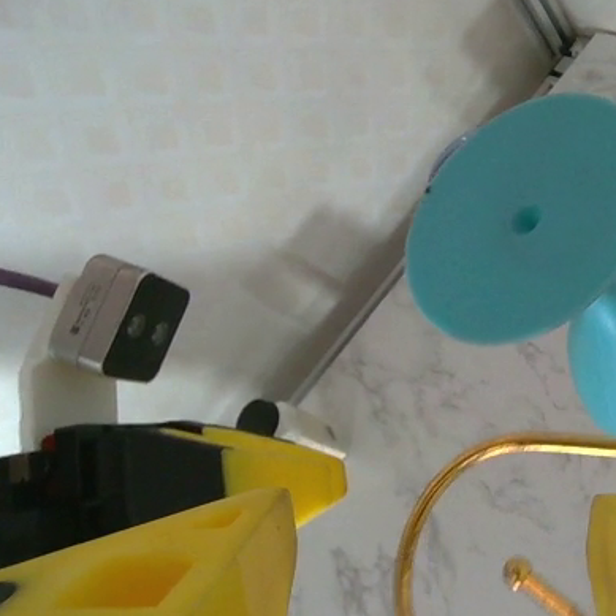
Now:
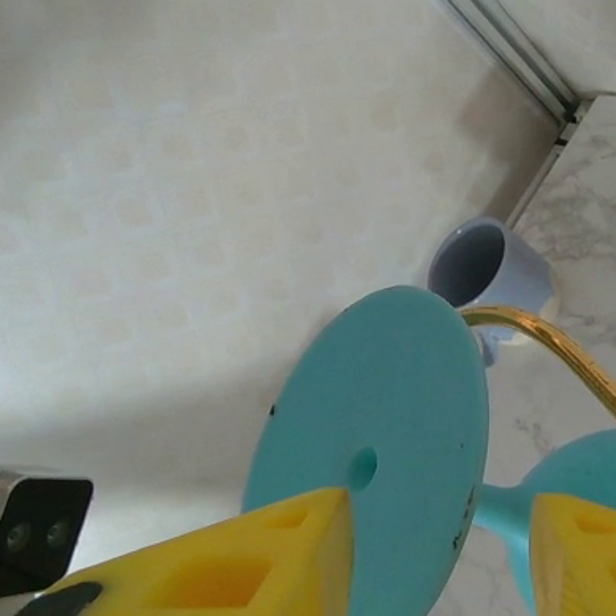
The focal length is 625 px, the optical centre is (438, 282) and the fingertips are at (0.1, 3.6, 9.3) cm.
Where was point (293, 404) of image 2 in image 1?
[447, 186]
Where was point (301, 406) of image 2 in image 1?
[455, 186]
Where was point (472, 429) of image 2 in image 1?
out of view
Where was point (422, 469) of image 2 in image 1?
[592, 207]
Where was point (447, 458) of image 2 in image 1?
out of view
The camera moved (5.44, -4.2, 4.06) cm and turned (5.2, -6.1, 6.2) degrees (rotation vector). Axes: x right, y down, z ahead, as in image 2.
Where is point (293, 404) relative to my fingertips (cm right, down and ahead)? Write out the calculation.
Same point in image 1: (447, 186)
Lens distortion: small
Corrected for the turn = (447, 186) rotated by (-5.2, 6.1, -6.2) degrees = (506, 239)
Parallax in x = 506 - 293 = 213 px
Pixels from centre = 506 - 438 = 68 px
Depth = (focal length * move right - pixels from centre * move ahead) / parallax = (625 * 5.44 - 68 * 4.06) / 213 = (3400 - 276.08) / 213 = 3123.92 / 213 = 14.7 cm
Right of the camera = (x - centre x) * depth / focal length = (293 - 438) * 14.7 / 625 = -3.4 cm
Down from the camera = (y - centre y) * depth / focal length = (404 - 282) * 14.7 / 625 = 2.9 cm
From the fingertips = (right, down, depth) - fingertips = (-3.4, 2.9, 14.7) - (0.1, 3.6, 9.3) = (-3.5, -0.7, 5.4) cm
If I closed now, would that point be between the fingertips? no
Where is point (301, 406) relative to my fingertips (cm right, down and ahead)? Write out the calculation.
Same point in image 1: (455, 186)
Lens distortion: small
Corrected for the turn = (455, 186) rotated by (-5.2, 6.1, -6.2) degrees = (514, 238)
Parallax in x = 514 - 301 = 213 px
Pixels from centre = 514 - 438 = 76 px
Depth = (focal length * move right - pixels from centre * move ahead) / parallax = (625 * 5.44 - 76 * 4.06) / 213 = (3400 - 308.56) / 213 = 3091.44 / 213 = 14.5 cm
Right of the camera = (x - centre x) * depth / focal length = (301 - 438) * 14.5 / 625 = -3.2 cm
Down from the camera = (y - centre y) * depth / focal length = (406 - 282) * 14.5 / 625 = 2.9 cm
From the fingertips = (right, down, depth) - fingertips = (-3.2, 2.9, 14.5) - (0.1, 3.6, 9.3) = (-3.3, -0.7, 5.2) cm
If I closed now, would that point be between the fingertips? no
